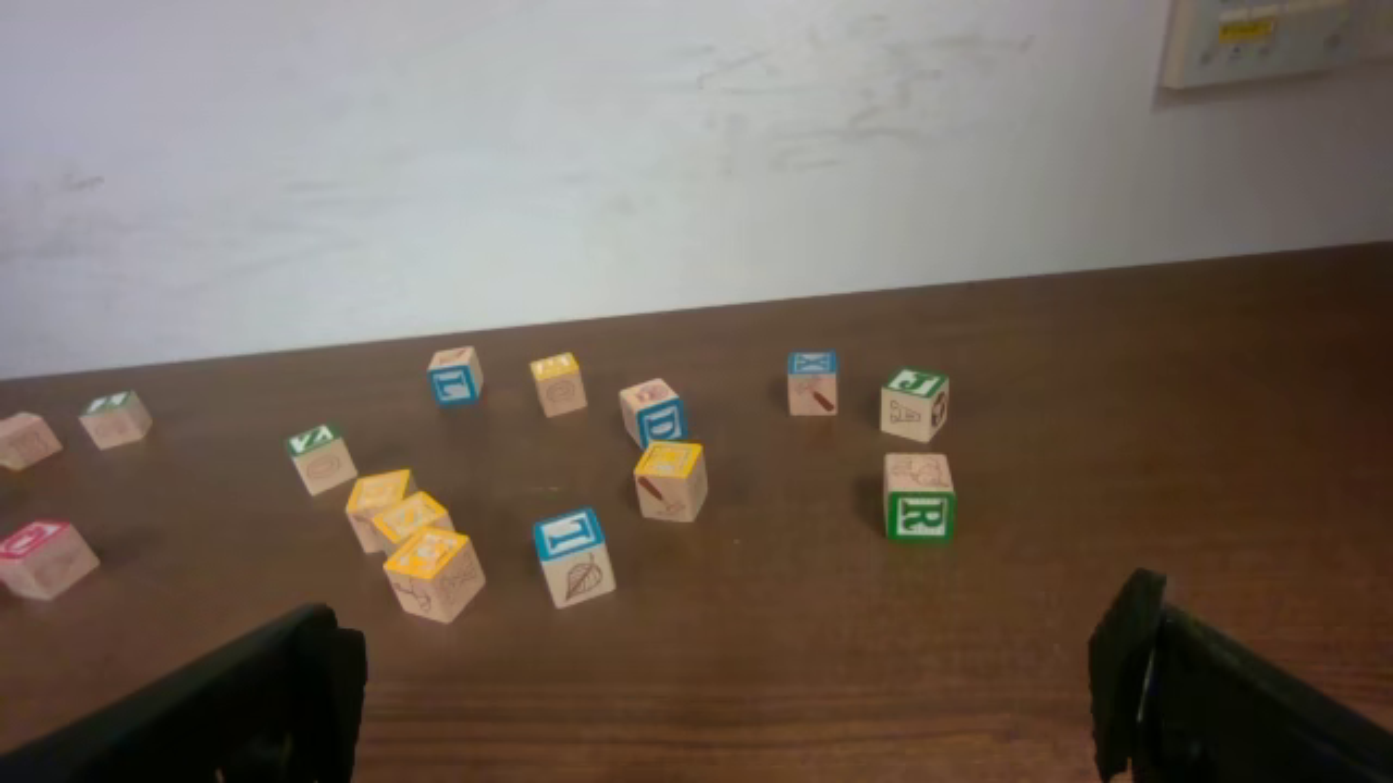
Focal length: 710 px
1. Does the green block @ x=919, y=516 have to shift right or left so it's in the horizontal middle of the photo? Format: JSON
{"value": "left"}
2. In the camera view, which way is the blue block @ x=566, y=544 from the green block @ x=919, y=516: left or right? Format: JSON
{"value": "left"}
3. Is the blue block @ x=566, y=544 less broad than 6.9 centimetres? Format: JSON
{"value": true}
